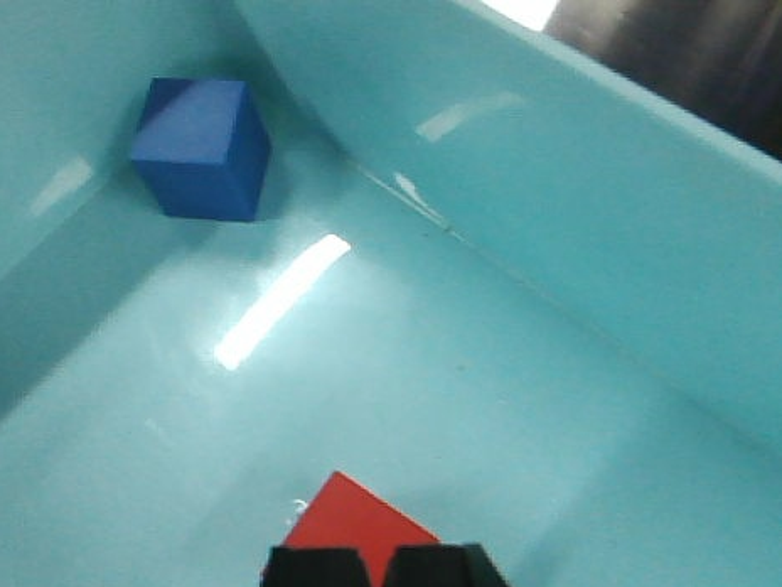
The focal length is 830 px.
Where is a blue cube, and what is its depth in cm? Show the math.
Pixel: (199, 150)
Edge pixels: (195, 216), (204, 80)
Apparent span = sqrt((204 - 195)^2 + (216 - 80)^2) = 136 px
Real span ≈ 4.6 cm
Distance from the camera = focal length * real span / apparent span = 830 * 4.6 / 136 = 28.1 cm
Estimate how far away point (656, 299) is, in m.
0.23
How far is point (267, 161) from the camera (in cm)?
30.9
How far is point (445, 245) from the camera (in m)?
0.29
